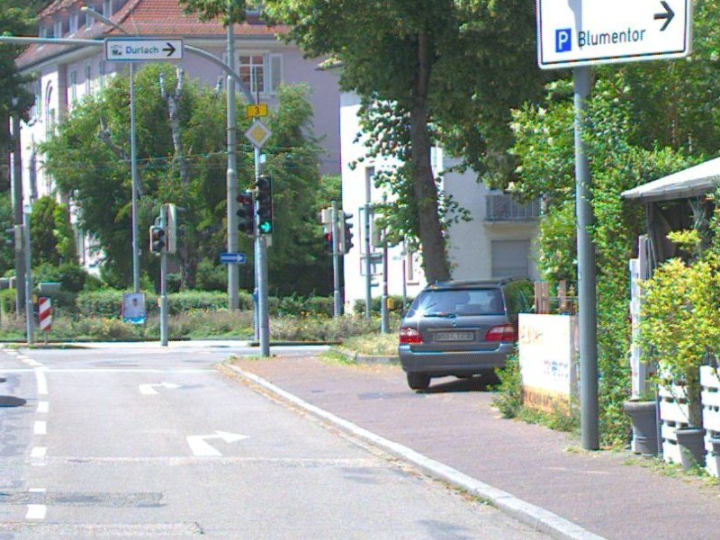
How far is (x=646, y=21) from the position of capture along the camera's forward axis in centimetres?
2616

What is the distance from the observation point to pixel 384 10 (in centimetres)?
4949

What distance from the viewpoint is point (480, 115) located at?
55.1 m

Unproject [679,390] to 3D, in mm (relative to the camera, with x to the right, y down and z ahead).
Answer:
(2442, 916, 23547)

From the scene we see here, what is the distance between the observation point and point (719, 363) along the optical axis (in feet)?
76.6

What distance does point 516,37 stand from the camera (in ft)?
167

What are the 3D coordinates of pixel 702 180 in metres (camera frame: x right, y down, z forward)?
(2.75, -0.72, 24.75)

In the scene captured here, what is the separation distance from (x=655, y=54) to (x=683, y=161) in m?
0.95

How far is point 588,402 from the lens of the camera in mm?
30685

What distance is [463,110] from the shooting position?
53842 mm

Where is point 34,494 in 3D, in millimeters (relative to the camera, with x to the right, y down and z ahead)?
(-2371, 1628, 22618)

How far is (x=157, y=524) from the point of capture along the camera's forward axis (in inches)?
794

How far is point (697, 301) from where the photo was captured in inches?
927
